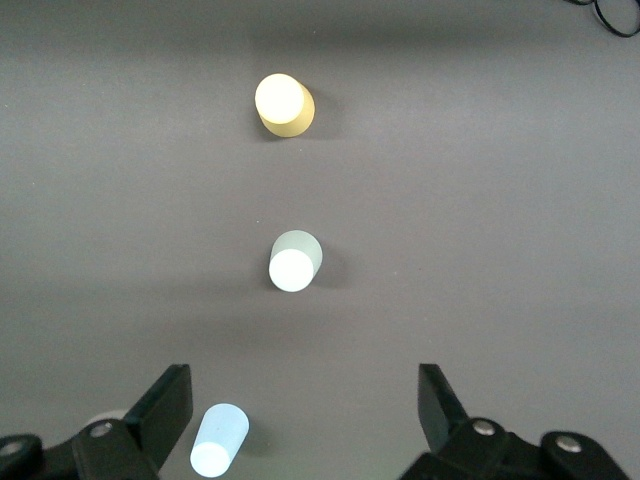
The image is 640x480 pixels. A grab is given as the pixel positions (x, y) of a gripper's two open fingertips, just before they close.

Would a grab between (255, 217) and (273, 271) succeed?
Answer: No

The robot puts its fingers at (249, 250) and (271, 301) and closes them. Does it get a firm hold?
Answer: No

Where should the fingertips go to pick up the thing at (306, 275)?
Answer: [[267, 251], [322, 271]]

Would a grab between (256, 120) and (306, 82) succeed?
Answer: Yes

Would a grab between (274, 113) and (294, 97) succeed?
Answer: No

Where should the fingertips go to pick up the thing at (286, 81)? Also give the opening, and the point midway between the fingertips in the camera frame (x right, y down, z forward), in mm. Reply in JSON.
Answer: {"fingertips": [[259, 125], [310, 84]], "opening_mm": 80, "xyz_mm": [-47, -169, 479]}

